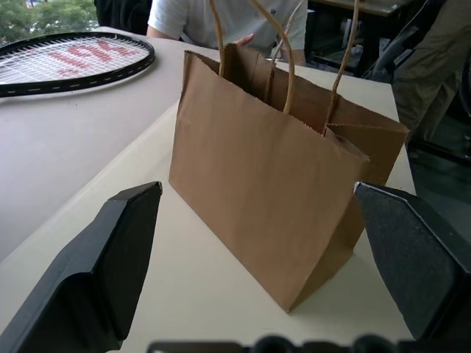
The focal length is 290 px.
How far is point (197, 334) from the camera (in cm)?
21.8
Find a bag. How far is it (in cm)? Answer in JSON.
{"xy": [267, 174], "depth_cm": 22.1}
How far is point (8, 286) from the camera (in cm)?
23.2
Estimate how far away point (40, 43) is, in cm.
60.3
